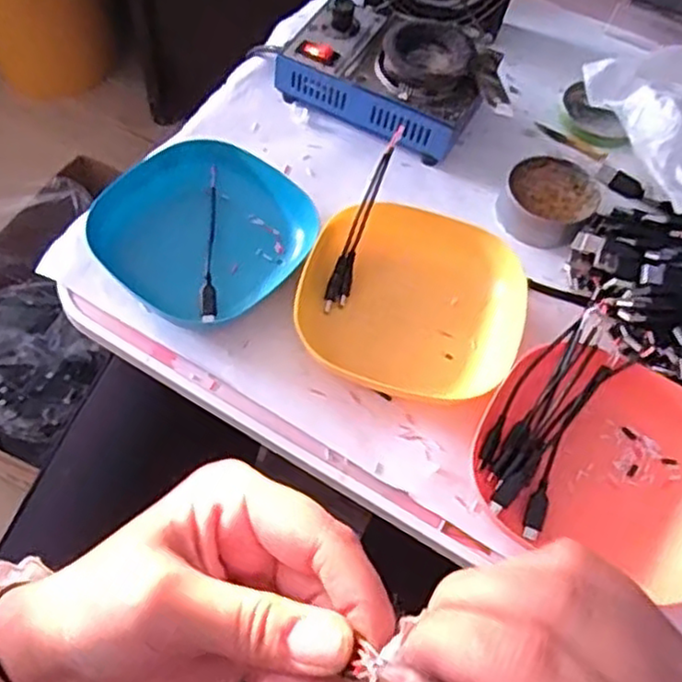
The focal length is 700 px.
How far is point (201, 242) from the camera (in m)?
0.475
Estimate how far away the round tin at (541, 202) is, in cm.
50.9
